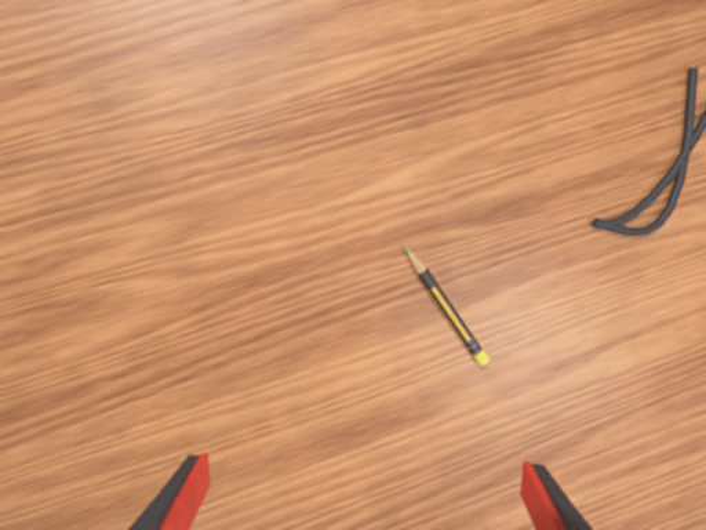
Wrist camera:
<question>Which way should the end effector shift to line up with the pencil, left or right?
[1] left [2] right</question>
<answer>2</answer>
<question>The spot at (694, 512): how do the jaws need to move on all three axes to get there?
[1] left 256 mm; down 193 mm; forward 214 mm [2] right 256 mm; down 193 mm; forward 214 mm [3] right 256 mm; up 193 mm; forward 214 mm [4] left 256 mm; up 193 mm; forward 214 mm</question>
<answer>2</answer>
<question>sideways offset the spot at (83, 436) vs gripper
[1] left 183 mm [2] right 183 mm</question>
<answer>1</answer>
<question>Relative to where the hand is now, is the spot at (392, 413) left or right?
[1] right [2] left</question>
<answer>1</answer>
<question>How far ahead of the fingertips, along the gripper's axis, is the pencil?
[1] 121 mm [2] 198 mm</question>
<answer>2</answer>
